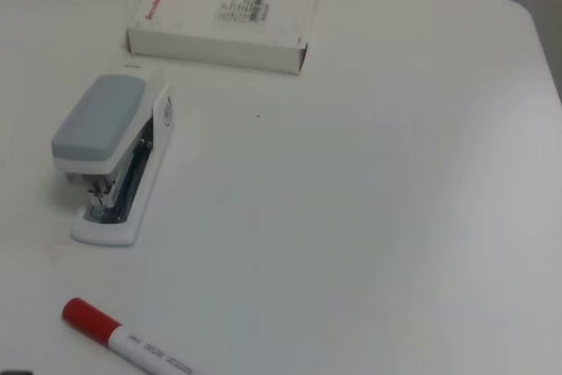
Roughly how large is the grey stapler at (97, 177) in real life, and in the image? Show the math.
Real span ~ 12.8 cm
Edges: (77, 240), (134, 68)
Span in the image = sqrt((134 - 77)**2 + (240 - 68)**2) = 181 px
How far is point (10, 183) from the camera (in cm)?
47.7
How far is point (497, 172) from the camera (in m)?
0.488
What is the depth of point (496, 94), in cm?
54.4
